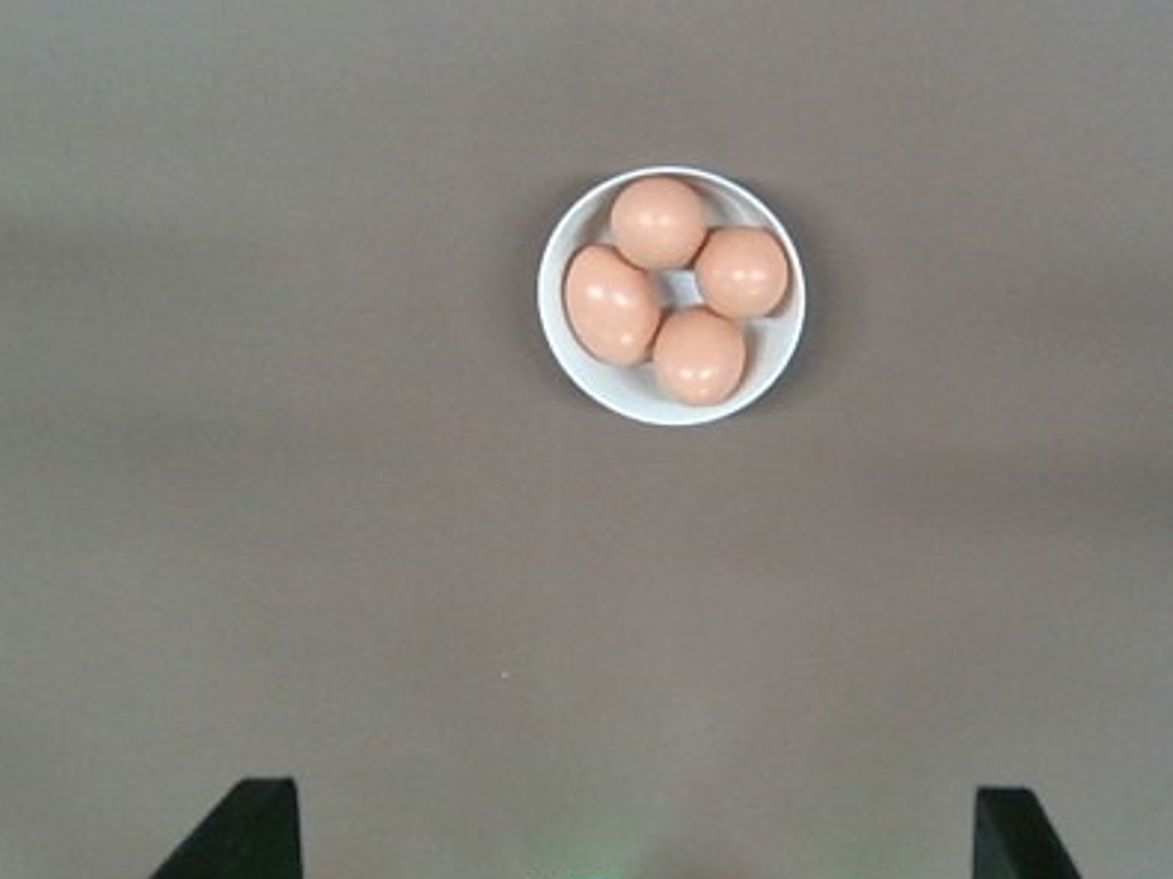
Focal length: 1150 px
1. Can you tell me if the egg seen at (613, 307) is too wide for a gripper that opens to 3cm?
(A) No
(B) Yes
B
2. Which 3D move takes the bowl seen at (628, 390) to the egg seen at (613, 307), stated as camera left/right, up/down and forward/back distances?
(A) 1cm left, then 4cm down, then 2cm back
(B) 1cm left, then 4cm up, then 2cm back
B
